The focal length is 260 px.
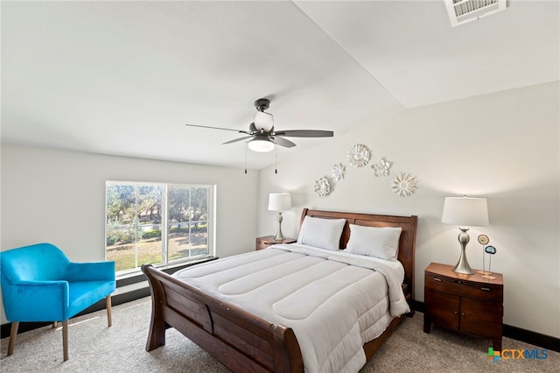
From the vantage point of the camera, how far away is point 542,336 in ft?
8.32

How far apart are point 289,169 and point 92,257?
3229 mm

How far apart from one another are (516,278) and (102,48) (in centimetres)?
426

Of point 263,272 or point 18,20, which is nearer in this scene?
point 18,20

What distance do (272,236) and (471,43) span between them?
381 cm

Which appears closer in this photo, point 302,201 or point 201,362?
point 201,362

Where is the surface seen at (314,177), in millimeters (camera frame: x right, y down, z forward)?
(595, -158, 4395)

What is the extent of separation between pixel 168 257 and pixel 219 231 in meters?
0.96

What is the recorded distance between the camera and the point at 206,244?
4676mm

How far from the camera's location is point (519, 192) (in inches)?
105

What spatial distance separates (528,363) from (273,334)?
8.41ft

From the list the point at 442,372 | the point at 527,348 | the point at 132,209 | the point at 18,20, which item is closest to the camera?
the point at 18,20

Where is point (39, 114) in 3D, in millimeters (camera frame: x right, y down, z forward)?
(-2124, -638, 2258)

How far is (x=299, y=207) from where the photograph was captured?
15.2ft

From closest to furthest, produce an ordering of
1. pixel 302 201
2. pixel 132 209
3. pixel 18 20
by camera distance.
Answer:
pixel 18 20, pixel 132 209, pixel 302 201

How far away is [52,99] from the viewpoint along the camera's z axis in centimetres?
211

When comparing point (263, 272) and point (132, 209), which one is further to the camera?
point (132, 209)

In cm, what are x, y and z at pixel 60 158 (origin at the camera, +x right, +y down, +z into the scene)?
(-256, -32, 298)

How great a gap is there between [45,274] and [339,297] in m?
2.95

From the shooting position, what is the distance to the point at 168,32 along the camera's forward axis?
1.70 meters

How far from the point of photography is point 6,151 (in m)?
2.63

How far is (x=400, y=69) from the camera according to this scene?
2.41 m

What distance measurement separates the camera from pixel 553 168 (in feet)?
8.29
